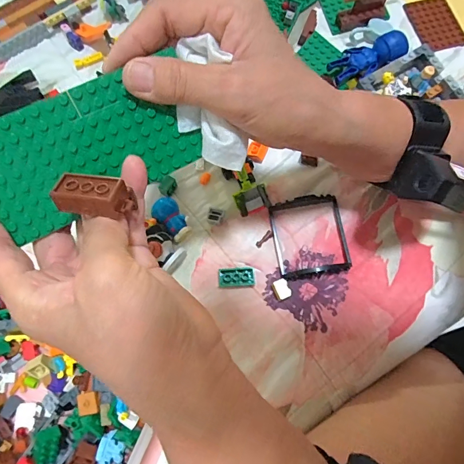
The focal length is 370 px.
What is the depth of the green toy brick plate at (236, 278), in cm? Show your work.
Endpoints: (218, 278), (254, 276)
True size ≈ 3.3 cm
Apparent size = √((254 − 218)² + (278 − 276)²) = 36 px
Distance from the camera = focal length × true size ÷ apparent size = 370 × 3.3 ÷ 36 = 33.9 cm
